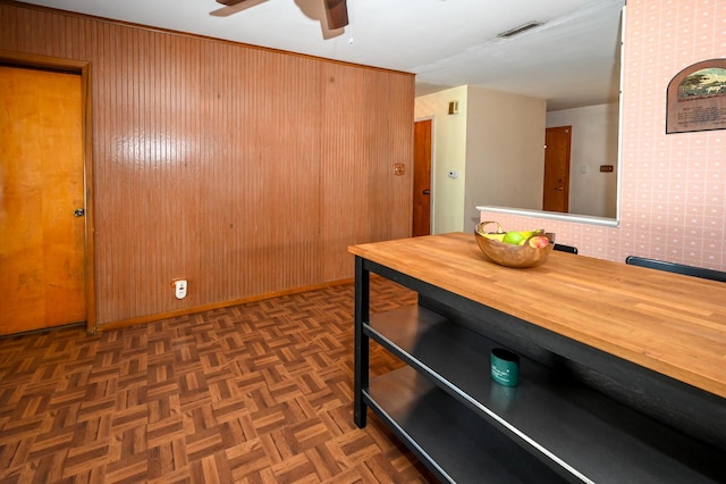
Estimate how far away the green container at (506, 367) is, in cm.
131.3
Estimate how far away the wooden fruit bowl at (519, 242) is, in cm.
138.1
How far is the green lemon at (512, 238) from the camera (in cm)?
142.4
